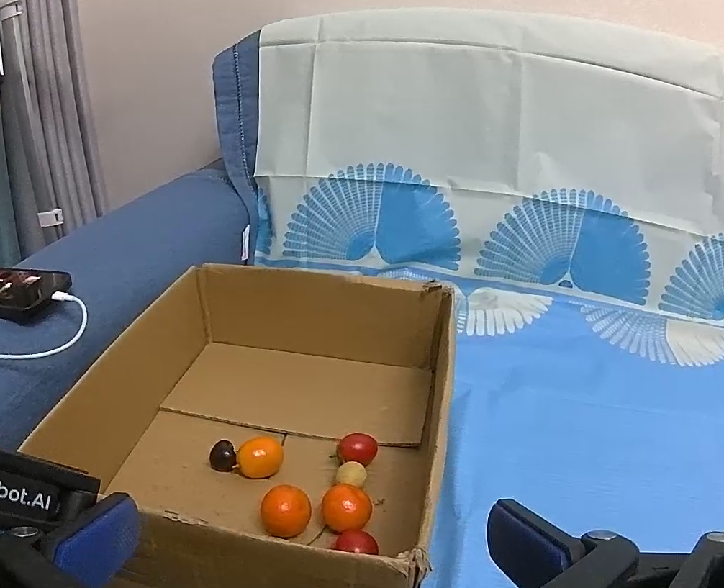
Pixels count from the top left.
Determine whether the point at column 470, row 272 is positioned at a distance of less than 1600 mm from the camera. (yes/no) Yes
Straight-line distance, the point at column 301, row 481 to the point at column 214, row 576? Roughly is fine. Around 157 mm
I need the depth offset of the point at column 188, row 162 relative to the point at column 497, row 366, please. Roughly is fine. Around 451 mm
depth of the point at column 301, row 481
Roughly is fine. Around 434 mm
Do you think the point at column 214, row 576 or the point at column 272, row 450 is closer to the camera? The point at column 214, row 576
Determine the distance from the point at column 272, row 450 to the point at column 188, row 162. Roughly is fine. Around 821 mm
